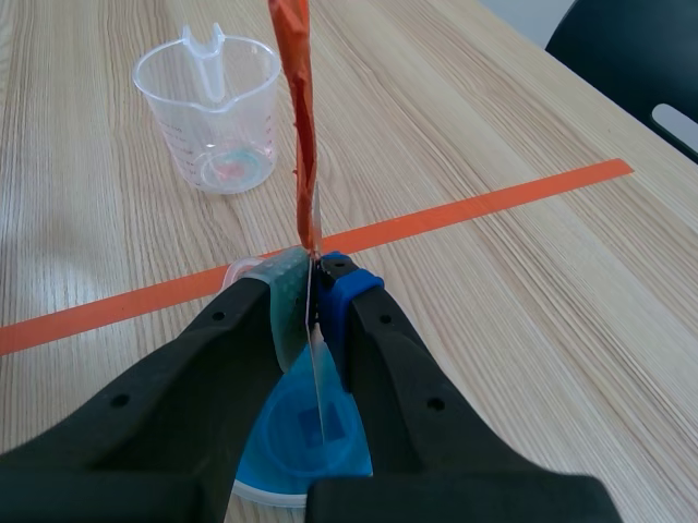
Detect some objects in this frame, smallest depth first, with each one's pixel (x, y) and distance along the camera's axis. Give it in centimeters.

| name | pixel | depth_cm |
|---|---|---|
| blue plastic bowl | [285, 452] | 21.2 |
| orange tape strip | [99, 313] | 26.3 |
| clear plastic measuring cup | [213, 104] | 33.0 |
| black chair | [640, 55] | 53.6 |

